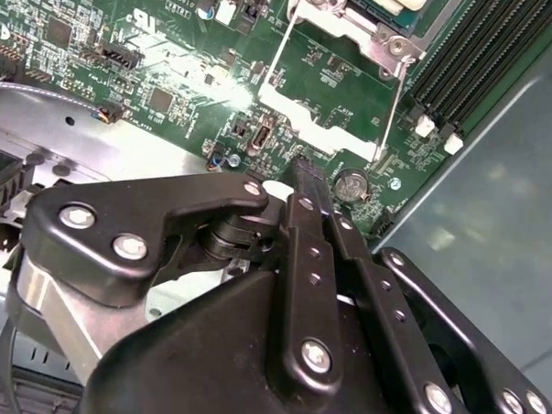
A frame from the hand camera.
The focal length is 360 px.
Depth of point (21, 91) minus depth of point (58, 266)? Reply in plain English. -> by 14.3 cm
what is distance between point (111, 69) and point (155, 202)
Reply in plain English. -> The distance is about 14.1 cm.
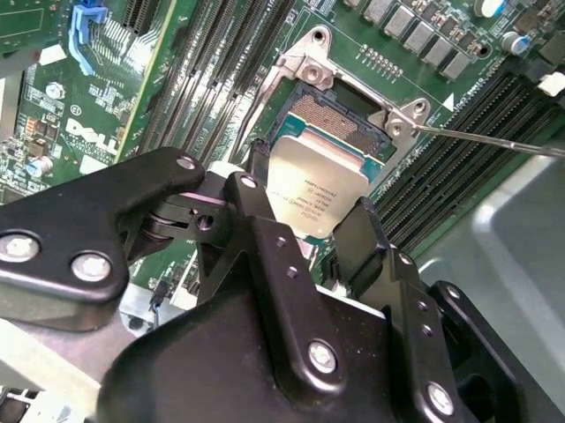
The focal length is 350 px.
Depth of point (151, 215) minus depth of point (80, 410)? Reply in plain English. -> by 4.4 cm
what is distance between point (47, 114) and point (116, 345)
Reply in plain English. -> The distance is about 15.6 cm.
